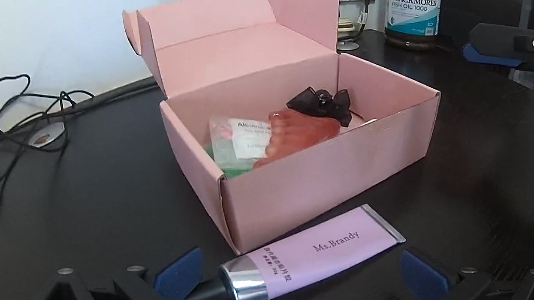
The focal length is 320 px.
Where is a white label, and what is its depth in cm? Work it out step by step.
Position in the image: (249, 135)
Edges: (232, 138), (269, 138)
Apparent size = 269 - 232 = 37 px
True size: about 2.7 cm
Depth = focal length * true size / apparent size = 320 * 2.7 / 37 = 23.4 cm
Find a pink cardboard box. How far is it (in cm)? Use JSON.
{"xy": [228, 54], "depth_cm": 27.4}
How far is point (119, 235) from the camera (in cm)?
18.9
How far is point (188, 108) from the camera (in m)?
0.228
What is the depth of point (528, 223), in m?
0.187
